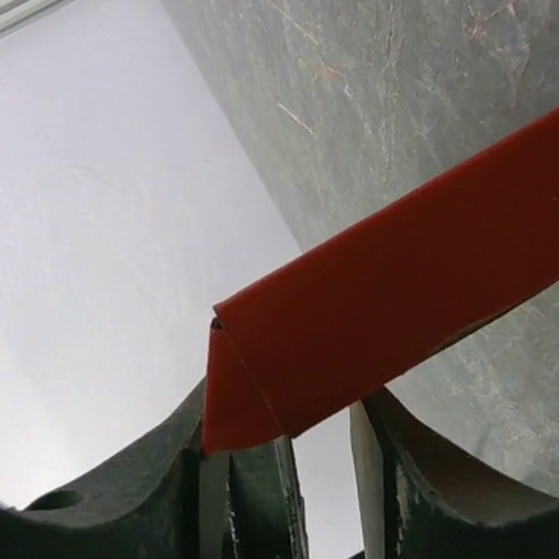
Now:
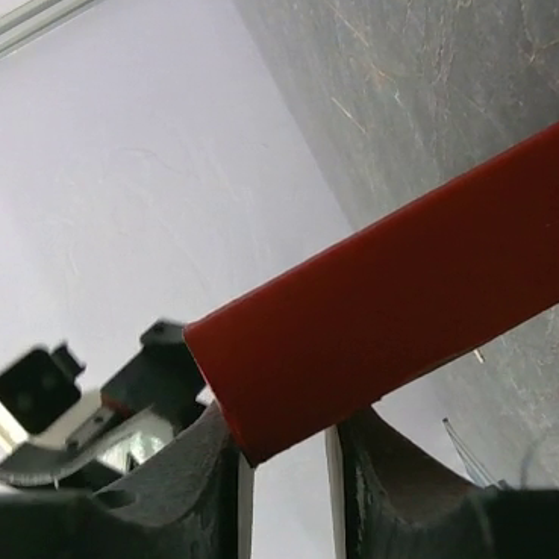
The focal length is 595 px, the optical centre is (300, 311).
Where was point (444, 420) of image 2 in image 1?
hidden
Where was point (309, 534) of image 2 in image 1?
hidden
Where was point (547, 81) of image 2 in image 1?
[489, 50]
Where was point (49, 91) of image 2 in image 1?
out of view
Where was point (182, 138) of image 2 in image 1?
[123, 155]
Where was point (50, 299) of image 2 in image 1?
out of view
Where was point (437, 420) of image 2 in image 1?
hidden
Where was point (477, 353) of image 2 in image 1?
hidden
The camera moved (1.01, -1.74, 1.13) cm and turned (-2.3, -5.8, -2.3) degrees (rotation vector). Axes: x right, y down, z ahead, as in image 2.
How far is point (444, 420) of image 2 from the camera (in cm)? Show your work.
In image 1: hidden, so can't triangulate
Estimated depth ≈ 79.1 cm
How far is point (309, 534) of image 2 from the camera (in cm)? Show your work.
In image 1: hidden, so can't triangulate
Estimated depth ≈ 80.6 cm
